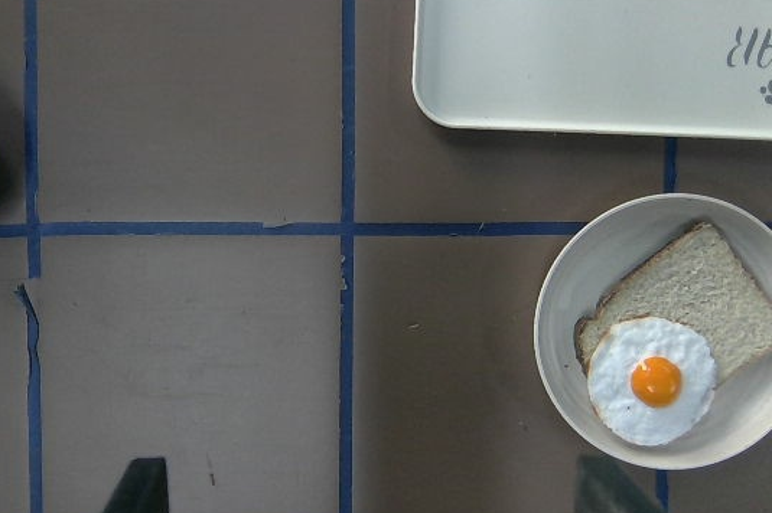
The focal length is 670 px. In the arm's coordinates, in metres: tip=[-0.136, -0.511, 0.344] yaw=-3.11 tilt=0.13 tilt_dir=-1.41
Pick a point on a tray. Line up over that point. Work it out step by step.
Tray: at (593, 9)
Spot straight below the gripper: (342, 315)
Offset right in the image ≈ 0.191 m
Offset up in the image ≈ 0.224 m
Image right, in the arm's axes = (cos(yaw), sin(yaw)) = (cos(-3.11), sin(-3.11)) = (-1.000, -0.032)
Image up, in the arm's axes = (-sin(yaw), cos(yaw)) = (0.032, -1.000)
Move = offset right × image right + offset up × image up = 0.191 × (-1.000, -0.032) + 0.224 × (0.032, -1.000) = (-0.184, -0.230) m
New position = tip + move = (-0.136, -0.511) + (-0.184, -0.230) = (-0.320, -0.741) m
Distance to move = √((-0.184)² + (-0.230)²) = 0.295 m
Lined up to begin with (within 0.02 m)? 0.295 ≥ 0.02, so no
